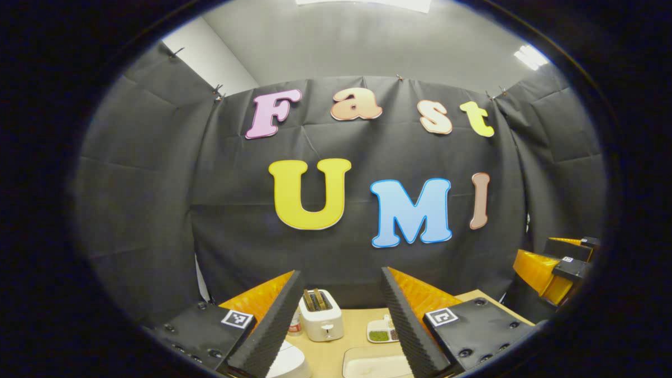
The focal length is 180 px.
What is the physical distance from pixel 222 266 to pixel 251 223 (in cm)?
31.8

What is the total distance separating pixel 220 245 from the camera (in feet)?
2.140

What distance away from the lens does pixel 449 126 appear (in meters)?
0.672

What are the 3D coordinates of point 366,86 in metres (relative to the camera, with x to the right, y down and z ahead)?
(0.147, -0.581, 0.738)

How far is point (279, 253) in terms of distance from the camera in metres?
0.648

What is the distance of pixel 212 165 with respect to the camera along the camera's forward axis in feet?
2.330

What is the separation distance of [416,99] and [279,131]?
26.39 inches

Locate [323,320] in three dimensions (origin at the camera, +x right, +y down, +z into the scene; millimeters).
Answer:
(-43, 445, 394)

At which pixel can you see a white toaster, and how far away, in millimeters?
(322, 316), 409 millimeters

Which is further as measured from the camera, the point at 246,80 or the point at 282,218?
the point at 246,80

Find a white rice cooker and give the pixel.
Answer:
(288,368)

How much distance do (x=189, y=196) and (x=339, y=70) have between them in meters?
1.999

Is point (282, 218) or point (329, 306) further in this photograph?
point (282, 218)

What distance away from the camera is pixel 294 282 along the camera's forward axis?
4.84 inches

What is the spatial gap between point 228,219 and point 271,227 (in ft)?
0.704

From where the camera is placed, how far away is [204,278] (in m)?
0.623

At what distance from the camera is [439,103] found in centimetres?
68.0

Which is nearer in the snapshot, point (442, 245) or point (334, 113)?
point (442, 245)

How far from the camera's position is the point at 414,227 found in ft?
2.100
